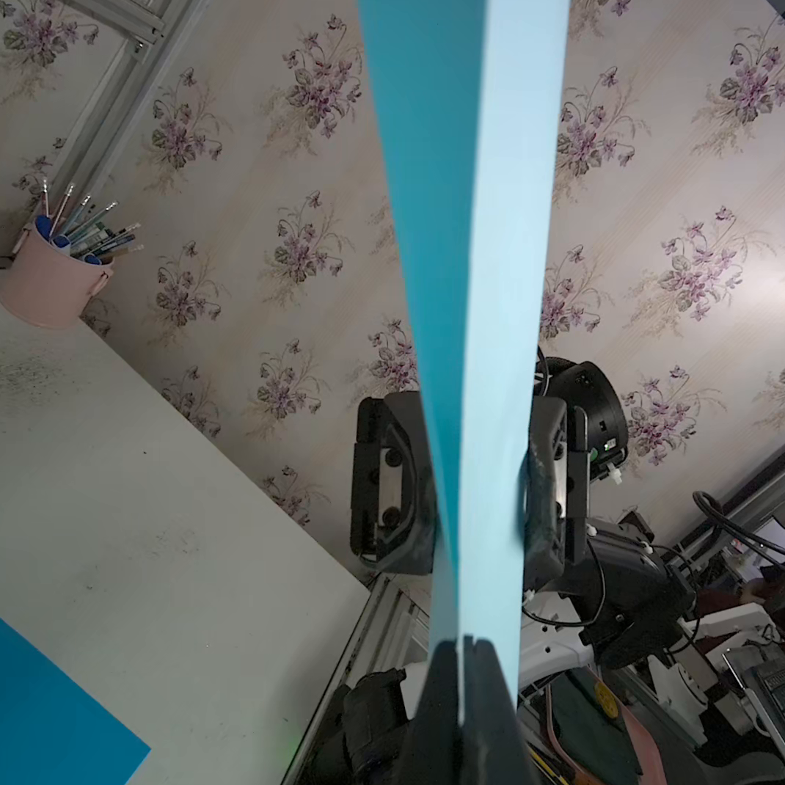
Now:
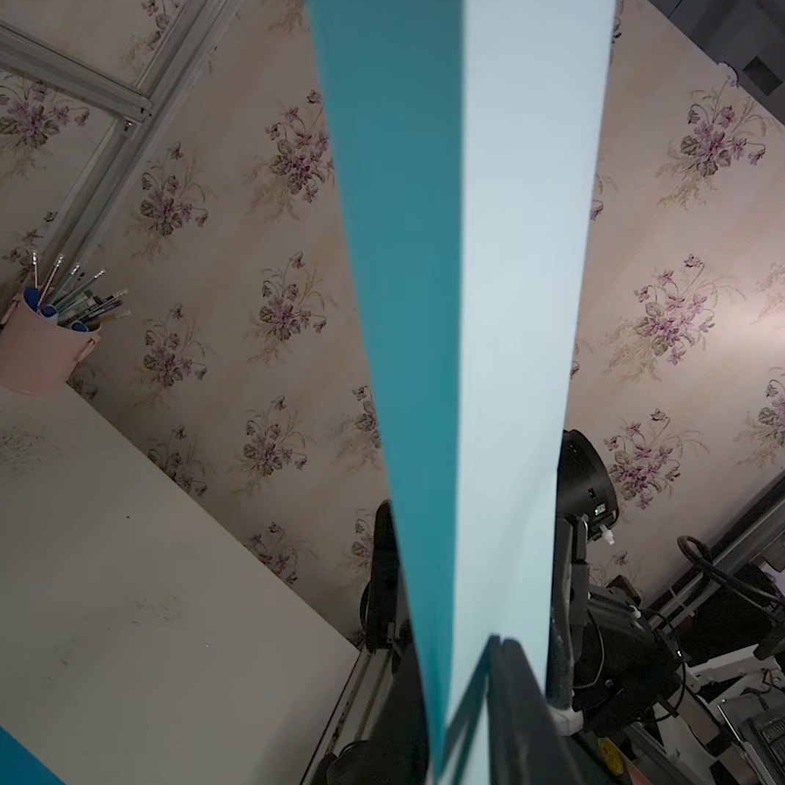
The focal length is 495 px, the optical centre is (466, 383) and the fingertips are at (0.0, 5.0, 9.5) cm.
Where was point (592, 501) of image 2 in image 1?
[602, 435]
